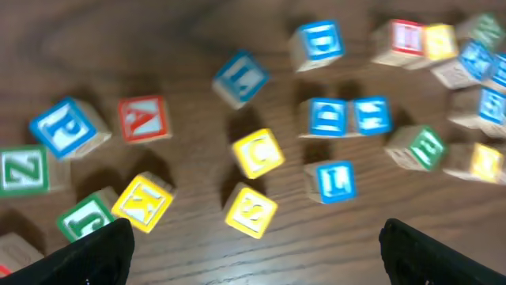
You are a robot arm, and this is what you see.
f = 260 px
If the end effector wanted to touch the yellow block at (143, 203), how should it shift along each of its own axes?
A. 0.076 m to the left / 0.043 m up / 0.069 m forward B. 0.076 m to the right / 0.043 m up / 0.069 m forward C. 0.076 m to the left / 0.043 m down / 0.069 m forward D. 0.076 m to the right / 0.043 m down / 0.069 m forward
C.

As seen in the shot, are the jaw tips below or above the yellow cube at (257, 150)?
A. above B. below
B.

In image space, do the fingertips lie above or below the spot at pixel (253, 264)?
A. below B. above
B.

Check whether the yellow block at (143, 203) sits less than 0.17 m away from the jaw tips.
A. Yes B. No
A.

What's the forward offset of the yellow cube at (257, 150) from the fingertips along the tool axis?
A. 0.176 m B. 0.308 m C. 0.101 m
C.

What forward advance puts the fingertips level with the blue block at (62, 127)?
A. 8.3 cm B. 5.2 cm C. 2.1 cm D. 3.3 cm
A.

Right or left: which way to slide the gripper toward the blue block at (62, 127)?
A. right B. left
B.

